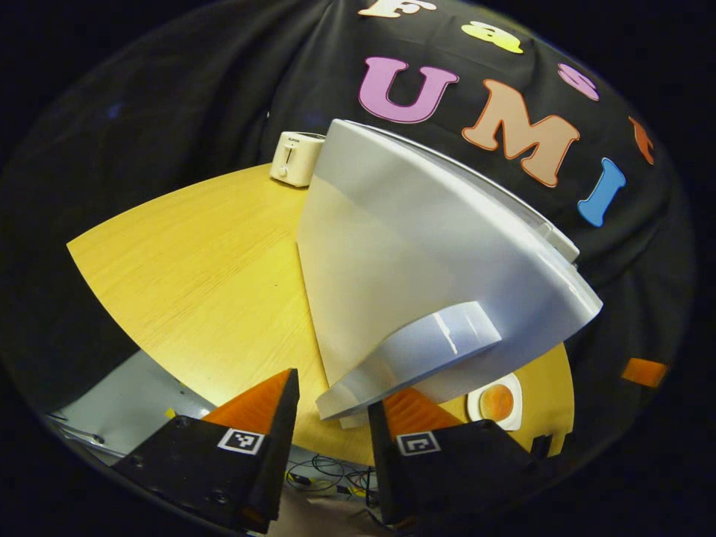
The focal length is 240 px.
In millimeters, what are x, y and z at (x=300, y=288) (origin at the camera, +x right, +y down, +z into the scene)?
(-81, 32, 329)

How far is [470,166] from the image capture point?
2.040 ft

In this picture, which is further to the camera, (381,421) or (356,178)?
(356,178)

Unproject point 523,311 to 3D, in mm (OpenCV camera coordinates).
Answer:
(58, 16, 67)

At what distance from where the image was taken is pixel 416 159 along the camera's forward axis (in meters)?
0.12

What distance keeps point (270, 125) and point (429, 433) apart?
3.335 feet

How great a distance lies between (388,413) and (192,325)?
24.4cm

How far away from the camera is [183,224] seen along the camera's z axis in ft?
1.13

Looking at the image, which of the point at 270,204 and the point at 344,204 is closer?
the point at 344,204

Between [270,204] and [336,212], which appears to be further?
[270,204]

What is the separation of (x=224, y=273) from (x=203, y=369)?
0.541 feet

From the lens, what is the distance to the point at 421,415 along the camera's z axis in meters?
0.09

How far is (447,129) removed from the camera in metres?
0.58

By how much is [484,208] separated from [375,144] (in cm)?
11.6

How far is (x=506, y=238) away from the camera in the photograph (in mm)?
76

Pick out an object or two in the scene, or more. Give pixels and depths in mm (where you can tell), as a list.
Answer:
- door handle [412, 354]
- white toaster [296, 158]: 545 mm

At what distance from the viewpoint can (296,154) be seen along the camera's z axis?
538 millimetres

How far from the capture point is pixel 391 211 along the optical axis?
0.14 m
